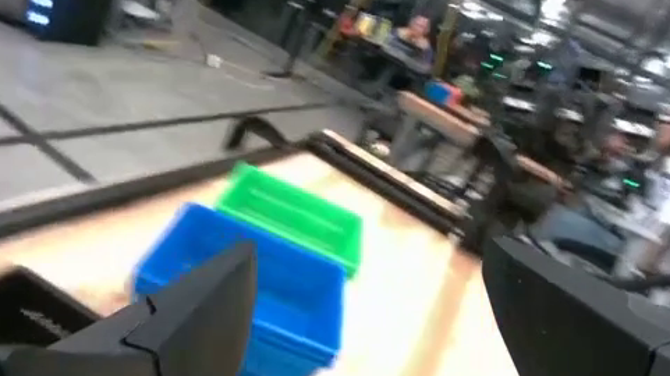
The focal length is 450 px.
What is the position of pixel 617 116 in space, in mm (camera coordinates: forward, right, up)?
(561, 353, 90)

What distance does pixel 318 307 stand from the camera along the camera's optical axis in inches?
15.97

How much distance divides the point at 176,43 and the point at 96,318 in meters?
4.16

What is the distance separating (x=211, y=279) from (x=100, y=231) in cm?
38.6

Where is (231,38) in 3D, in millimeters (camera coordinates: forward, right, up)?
(4754, -1096, 1593)

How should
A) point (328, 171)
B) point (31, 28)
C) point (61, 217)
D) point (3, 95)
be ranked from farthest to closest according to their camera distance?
point (31, 28) → point (3, 95) → point (328, 171) → point (61, 217)

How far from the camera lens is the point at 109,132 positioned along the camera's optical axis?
224.6 cm

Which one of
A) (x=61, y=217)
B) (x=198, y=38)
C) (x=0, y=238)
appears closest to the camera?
(x=0, y=238)

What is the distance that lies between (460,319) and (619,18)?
14.313 feet

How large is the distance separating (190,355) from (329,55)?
4.71 metres

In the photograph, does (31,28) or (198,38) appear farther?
(198,38)

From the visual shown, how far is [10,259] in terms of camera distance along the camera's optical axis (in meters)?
0.34

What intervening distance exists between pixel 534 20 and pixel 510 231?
12.891 feet

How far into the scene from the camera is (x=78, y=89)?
98.46 inches

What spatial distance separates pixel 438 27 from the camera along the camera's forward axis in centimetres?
406.1

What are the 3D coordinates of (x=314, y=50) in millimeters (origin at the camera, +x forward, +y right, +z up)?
(4584, -213, 1401)

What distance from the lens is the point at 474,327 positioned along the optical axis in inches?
22.07

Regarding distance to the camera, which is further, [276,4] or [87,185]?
[276,4]

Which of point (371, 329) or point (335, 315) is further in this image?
point (371, 329)

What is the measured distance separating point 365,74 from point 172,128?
2.44 metres

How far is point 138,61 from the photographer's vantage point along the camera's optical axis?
10.660 ft

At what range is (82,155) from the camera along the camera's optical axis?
6.498 feet

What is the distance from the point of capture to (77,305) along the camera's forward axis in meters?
0.27
